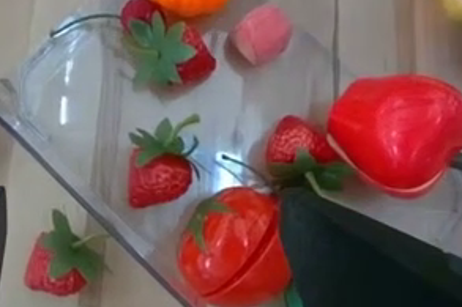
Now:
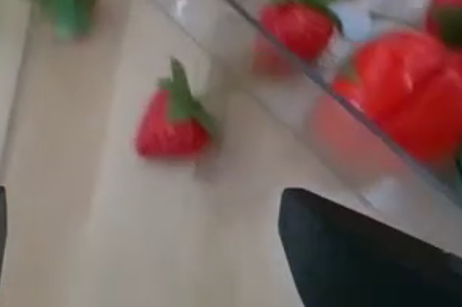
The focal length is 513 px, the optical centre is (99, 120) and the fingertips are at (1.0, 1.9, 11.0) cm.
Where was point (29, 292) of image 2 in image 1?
out of view
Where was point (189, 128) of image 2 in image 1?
[70, 276]
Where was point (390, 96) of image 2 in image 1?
[229, 263]
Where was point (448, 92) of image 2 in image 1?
[273, 256]
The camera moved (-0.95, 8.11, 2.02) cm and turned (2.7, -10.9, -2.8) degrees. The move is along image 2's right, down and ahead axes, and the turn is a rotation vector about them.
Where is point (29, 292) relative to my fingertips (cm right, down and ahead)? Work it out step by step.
Same point in image 1: out of view, so can't triangulate
Estimated depth ≈ 23.3 cm
Right of the camera = (x - centre x) · depth / focal length = (29 - 99) · 23.3 / 513 = -3.2 cm
Down from the camera = (y - centre y) · depth / focal length = (292 - 120) · 23.3 / 513 = 7.8 cm
From the fingertips = (right, down, depth) - fingertips = (-3.2, 7.8, 23.3) - (1.0, 1.9, 11.0) = (-4.2, 5.9, 12.3) cm
Between the fingers? no
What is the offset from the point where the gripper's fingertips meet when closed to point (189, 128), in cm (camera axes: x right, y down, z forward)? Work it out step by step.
Same point in image 1: (70, 276)
Lens distortion: small
Without the rotation = (70, 276) rotated by (-2.7, 10.9, 2.8) degrees = (160, 305)
Parallax in y = 305 - 128 = 177 px
Pixels from centre = 305 - 120 = 185 px
Depth = (focal length · move down - pixels from centre · move ahead) / parallax = (513 · 8.11 - 185 · 2.02) / 177 = (4160.43 - 373.7) / 177 = 3786.73 / 177 = 21.4 cm
Right of the camera = (x - centre x) · depth / focal length = (189 - 99) · 21.4 / 513 = 3.8 cm
Down from the camera = (y - centre y) · depth / focal length = (128 - 120) · 21.4 / 513 = 0.3 cm
From the fingertips = (right, down, depth) - fingertips = (3.8, 0.3, 21.4) - (1.0, 1.9, 11.0) = (2.8, -1.6, 10.4) cm
Between the fingers? no
